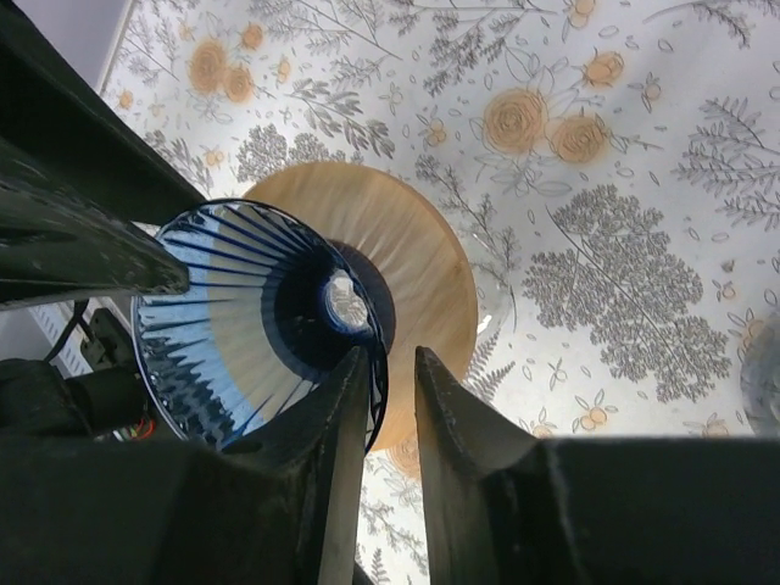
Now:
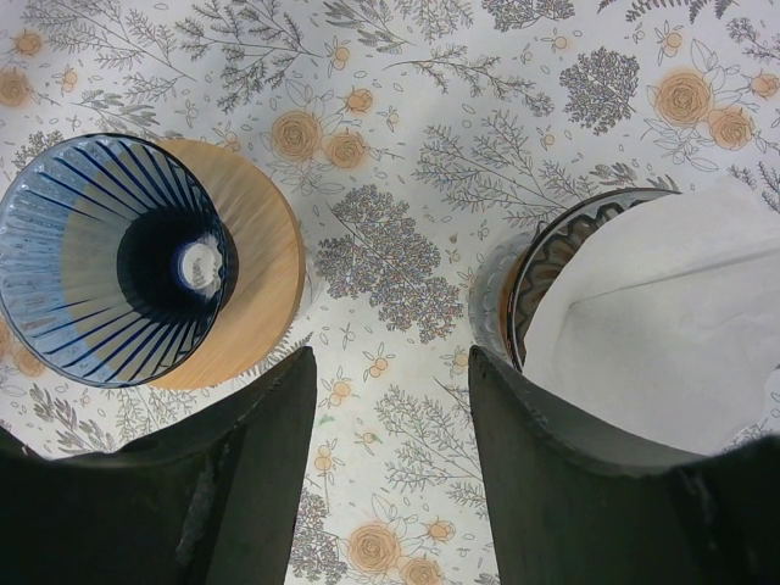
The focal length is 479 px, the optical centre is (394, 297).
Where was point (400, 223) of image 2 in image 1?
[646, 239]
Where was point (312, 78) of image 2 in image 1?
[540, 44]
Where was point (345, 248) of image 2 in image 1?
[565, 266]
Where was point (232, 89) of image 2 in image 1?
[441, 66]
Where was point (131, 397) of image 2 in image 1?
hidden
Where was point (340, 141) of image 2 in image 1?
[571, 127]
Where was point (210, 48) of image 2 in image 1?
[419, 18]
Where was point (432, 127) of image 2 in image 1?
[713, 102]
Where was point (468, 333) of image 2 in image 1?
[735, 401]
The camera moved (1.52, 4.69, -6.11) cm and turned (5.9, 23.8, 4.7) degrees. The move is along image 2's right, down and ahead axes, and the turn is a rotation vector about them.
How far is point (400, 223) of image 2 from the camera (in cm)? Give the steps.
In image 1: (646, 239)
Lens distortion: small
With the camera's turn undone = (646, 239) rotated by (-5.9, -23.8, -4.7) degrees = (423, 283)
Disparity in y = 283 - 223 = 60 px
Pixels from centre = 283 - 297 = -14 px
Depth = (focal length * move down - pixels from centre * move ahead) / disparity = (479 * 4.69 - (-14) * (-6.11)) / 60 = (2246.51 - 85.54) / 60 = 2160.97 / 60 = 36.0 cm
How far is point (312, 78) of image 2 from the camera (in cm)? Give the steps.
In image 1: (540, 44)
Lens distortion: small
With the camera's turn undone = (540, 44) rotated by (-5.9, -23.8, -4.7) degrees = (317, 108)
Disparity in y = 108 - 78 = 30 px
Pixels from centre = 108 - 297 = -189 px
Depth = (focal length * move down - pixels from centre * move ahead) / disparity = (479 * 4.69 - (-189) * (-6.11)) / 30 = (2246.51 - 1154.79) / 30 = 1091.72 / 30 = 36.4 cm
